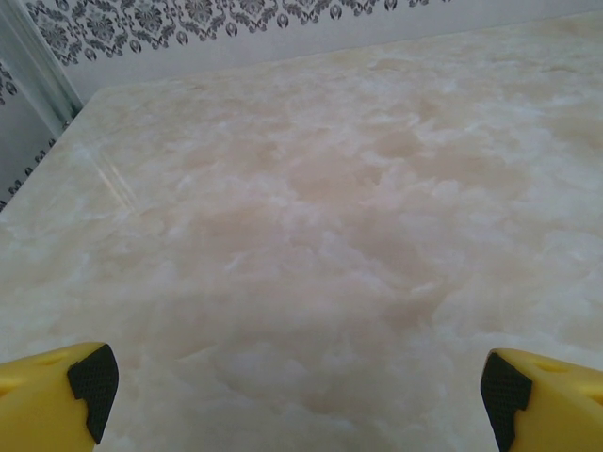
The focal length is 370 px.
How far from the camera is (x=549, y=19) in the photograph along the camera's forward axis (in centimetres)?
40.3

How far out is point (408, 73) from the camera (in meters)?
0.374

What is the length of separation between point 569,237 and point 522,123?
0.119m

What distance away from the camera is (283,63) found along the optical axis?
43.8cm

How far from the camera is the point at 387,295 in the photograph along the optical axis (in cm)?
20.8

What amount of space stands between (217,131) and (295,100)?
0.085 meters

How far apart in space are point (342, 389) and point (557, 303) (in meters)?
0.119

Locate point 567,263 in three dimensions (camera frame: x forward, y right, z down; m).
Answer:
(0.202, 0.151, 0.019)

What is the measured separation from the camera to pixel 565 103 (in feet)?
0.984

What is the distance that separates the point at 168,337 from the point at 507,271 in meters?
0.196

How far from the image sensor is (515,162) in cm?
26.3

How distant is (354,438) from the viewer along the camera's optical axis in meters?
0.162

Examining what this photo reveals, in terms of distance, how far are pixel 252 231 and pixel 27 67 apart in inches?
15.31

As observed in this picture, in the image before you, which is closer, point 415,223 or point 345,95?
point 415,223

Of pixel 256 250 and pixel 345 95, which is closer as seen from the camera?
pixel 256 250

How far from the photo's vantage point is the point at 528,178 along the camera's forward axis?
0.823ft

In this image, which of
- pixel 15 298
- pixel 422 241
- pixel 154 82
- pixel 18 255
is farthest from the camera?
pixel 154 82

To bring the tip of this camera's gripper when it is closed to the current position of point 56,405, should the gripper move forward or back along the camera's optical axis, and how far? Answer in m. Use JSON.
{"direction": "back", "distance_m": 0.021}

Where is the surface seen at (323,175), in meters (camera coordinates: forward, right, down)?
(0.288, 0.022, -0.041)

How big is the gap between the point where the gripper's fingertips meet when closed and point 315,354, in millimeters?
103

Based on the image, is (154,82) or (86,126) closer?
(86,126)

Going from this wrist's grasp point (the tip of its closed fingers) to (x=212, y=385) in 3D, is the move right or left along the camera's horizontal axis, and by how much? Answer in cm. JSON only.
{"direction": "left", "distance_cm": 4.3}

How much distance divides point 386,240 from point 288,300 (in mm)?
73

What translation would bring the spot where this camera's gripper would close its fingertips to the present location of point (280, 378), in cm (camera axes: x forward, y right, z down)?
(9.3, -0.8, 4.1)

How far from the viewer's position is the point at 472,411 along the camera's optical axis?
0.162 meters

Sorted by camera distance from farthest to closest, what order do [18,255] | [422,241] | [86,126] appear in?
[86,126] > [18,255] > [422,241]

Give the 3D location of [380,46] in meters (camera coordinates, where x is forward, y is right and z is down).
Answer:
(0.426, 0.098, -0.211)
